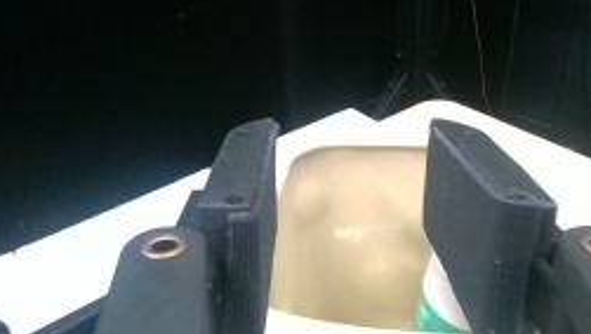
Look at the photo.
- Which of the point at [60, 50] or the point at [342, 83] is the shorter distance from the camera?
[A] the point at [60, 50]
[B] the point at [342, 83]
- A
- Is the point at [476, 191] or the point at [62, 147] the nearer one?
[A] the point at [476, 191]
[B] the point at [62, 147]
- A
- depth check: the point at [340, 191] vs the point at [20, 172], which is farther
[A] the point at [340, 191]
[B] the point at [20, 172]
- B
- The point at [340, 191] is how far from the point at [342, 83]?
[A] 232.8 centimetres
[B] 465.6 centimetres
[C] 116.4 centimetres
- C
